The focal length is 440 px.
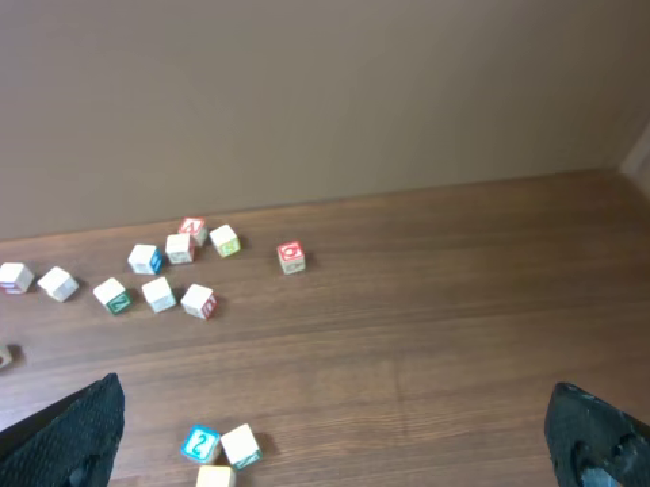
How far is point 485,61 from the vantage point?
0.57 meters

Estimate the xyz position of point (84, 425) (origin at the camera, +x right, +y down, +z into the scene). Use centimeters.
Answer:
(-4.4, 3.4, 8.2)

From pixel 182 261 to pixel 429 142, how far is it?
16.00 inches

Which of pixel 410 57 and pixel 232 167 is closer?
pixel 410 57

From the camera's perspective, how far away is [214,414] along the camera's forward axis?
497mm

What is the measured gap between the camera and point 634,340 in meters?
0.54

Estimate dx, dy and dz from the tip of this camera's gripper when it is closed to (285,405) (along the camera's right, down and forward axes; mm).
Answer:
(-47, 150, 408)

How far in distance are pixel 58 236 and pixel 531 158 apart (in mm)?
765

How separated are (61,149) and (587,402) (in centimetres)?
65.4

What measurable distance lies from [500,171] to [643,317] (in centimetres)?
30.0

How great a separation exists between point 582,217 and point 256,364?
54.7 centimetres

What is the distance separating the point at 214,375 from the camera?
20.83 inches

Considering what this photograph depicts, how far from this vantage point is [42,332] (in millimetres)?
574

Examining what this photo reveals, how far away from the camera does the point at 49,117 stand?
543 mm

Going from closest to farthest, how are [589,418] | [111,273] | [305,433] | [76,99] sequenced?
[589,418] < [305,433] < [76,99] < [111,273]

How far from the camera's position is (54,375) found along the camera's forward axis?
0.53 metres

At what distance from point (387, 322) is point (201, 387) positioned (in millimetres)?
242

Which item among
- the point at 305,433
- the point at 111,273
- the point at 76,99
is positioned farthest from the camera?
the point at 111,273

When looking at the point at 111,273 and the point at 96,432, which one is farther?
the point at 111,273

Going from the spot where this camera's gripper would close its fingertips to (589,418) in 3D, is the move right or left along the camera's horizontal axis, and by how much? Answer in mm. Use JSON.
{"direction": "right", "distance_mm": 46}

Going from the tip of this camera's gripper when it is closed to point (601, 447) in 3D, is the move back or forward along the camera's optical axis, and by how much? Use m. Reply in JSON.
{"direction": "back", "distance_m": 0.020}

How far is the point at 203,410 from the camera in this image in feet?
1.64

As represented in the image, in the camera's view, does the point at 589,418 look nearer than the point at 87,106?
Yes

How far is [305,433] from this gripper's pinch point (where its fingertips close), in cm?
42.4

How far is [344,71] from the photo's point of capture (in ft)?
1.81

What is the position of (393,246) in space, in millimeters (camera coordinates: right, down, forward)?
(102, 5, 653)

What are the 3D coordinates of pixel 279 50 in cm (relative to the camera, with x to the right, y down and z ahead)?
(-5.4, -22.9, 52.0)
